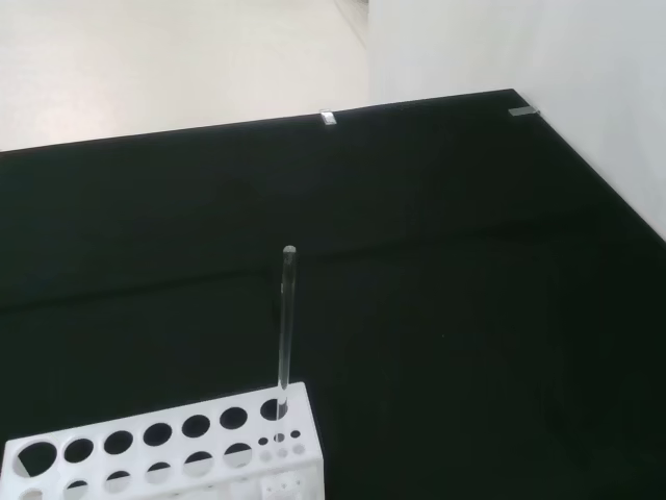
The camera sees the surface at (151, 463) at a depth of 47 cm.
In this image, the depth of the surface at (101, 441) is roughly 48 cm.
The straight-line distance between the surface at (151, 463) and the surface at (134, 104) is 229 cm.
Looking through the camera, the surface at (141, 420) is about 49 cm away.
